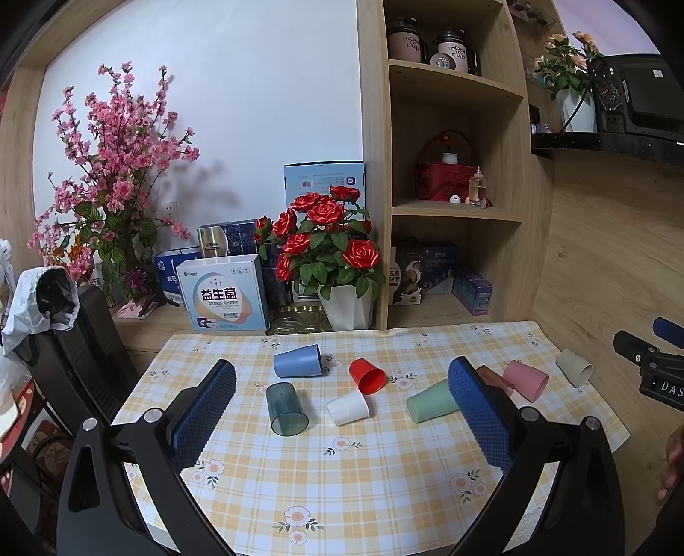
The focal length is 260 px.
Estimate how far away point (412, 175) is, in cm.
88.9
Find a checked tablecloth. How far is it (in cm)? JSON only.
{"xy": [342, 479], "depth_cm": 34.9}
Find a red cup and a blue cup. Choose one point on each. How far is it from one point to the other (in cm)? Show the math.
Red cup: pixel (367, 375), depth ≈ 54.7 cm
Blue cup: pixel (298, 360), depth ≈ 56.7 cm
Difference in the image plane ≈ 15.4 cm
Depth difference = 56.7 - 54.7 = 2.0 cm
Total distance = √(difference in the image plane² + depth difference²) = √(15.4² + 2.0²) = 15.5 cm
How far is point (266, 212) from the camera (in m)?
0.965
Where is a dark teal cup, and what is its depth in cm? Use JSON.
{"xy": [285, 409], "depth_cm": 42.3}
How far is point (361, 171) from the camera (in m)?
0.840
